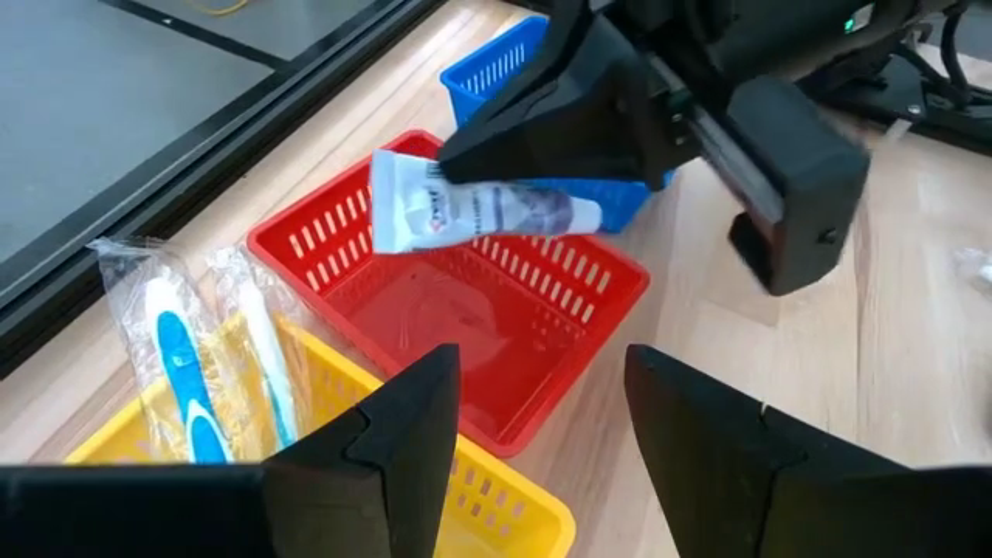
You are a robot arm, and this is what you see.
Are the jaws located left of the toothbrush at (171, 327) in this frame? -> No
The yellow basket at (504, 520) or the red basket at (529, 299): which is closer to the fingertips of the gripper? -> The yellow basket
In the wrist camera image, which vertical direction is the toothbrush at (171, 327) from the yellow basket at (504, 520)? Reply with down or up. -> Up
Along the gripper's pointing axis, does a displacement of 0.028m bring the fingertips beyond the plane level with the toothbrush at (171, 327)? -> No
